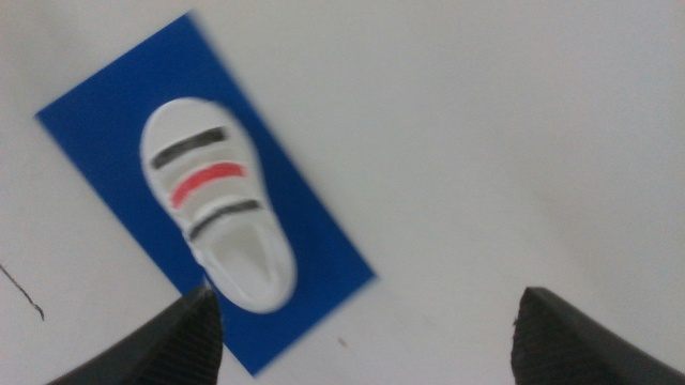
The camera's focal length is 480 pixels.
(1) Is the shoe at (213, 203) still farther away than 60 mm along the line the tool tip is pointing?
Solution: yes
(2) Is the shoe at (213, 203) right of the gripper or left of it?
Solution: I'm going with left.
